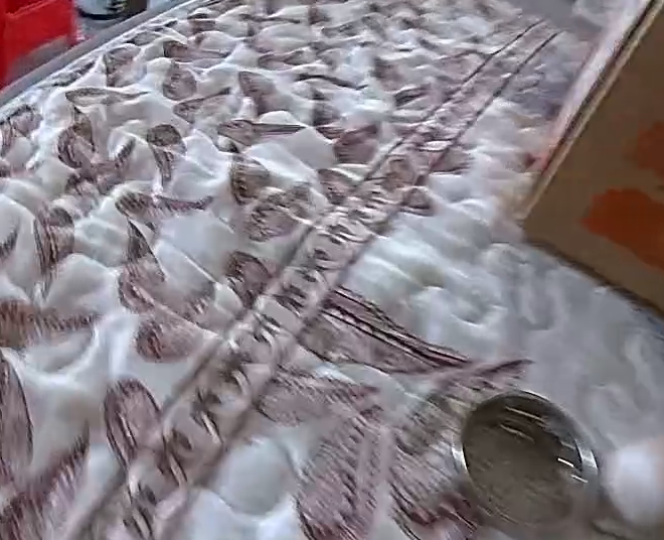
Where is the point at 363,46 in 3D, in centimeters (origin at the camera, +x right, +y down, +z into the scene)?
(1.2, -12.1, 32.3)

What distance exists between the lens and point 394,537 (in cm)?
14.0

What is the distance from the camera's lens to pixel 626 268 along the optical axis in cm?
22.3

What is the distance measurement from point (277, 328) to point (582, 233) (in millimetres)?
124

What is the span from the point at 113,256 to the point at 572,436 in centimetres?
15.0

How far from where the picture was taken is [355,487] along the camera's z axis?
14.7cm

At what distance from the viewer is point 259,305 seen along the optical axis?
0.595 ft

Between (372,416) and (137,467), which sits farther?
(372,416)

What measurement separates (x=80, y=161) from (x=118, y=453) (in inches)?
4.42

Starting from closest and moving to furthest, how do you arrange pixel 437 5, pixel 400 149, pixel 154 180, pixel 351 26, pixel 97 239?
pixel 97 239, pixel 154 180, pixel 400 149, pixel 351 26, pixel 437 5

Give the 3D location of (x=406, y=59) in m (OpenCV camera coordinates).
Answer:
(0.035, -0.115, 0.324)

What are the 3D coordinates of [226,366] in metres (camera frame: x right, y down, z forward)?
(-0.029, 0.025, 0.164)

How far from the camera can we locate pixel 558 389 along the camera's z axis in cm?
18.6

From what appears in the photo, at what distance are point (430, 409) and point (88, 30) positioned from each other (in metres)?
1.934

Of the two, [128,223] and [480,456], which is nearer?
[480,456]

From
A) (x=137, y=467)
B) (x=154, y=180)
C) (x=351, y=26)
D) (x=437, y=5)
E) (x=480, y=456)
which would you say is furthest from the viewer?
(x=437, y=5)

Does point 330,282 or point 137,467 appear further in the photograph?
point 330,282

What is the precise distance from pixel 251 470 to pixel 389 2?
33.9 cm

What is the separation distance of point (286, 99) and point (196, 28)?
0.256 ft

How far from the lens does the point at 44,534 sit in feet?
0.397

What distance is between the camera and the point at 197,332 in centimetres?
16.9

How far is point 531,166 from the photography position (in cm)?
28.0

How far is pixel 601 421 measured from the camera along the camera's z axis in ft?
0.595
